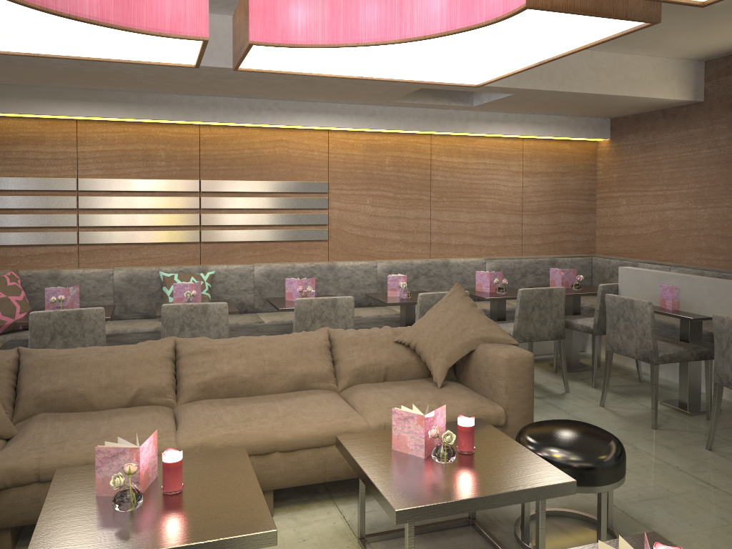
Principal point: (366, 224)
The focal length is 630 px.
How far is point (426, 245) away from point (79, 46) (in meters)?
3.93

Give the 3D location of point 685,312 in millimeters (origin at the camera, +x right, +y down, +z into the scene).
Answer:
(2040, 561, 4029)

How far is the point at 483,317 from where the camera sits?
3.32 meters

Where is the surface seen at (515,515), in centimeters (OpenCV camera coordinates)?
(64, 125, 273)

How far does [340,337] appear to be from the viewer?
11.0ft

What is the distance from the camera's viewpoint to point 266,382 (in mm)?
3108

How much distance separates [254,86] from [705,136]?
359 cm

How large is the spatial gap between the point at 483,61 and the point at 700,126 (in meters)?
3.48

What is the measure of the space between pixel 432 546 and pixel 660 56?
4089mm

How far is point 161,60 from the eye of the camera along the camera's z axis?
2.49 metres

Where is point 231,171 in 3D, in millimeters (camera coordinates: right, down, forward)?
(-1099, -439, 5183)

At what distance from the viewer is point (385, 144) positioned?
221 inches

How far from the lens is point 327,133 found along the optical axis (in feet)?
17.8

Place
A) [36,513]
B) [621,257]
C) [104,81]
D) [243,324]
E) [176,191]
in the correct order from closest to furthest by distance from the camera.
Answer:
[36,513] → [104,81] → [243,324] → [176,191] → [621,257]

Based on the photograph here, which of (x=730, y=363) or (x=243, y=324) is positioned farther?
(x=243, y=324)

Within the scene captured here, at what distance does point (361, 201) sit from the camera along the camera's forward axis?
555 cm

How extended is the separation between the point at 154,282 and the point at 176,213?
577 mm

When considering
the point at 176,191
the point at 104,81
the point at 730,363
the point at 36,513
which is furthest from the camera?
the point at 176,191

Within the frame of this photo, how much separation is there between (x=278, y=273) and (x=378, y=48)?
3.13 meters

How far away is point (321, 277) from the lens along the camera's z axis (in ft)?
17.3

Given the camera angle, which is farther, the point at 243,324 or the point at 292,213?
the point at 292,213

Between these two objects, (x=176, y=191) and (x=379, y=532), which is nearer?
(x=379, y=532)

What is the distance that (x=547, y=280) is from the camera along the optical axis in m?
5.98
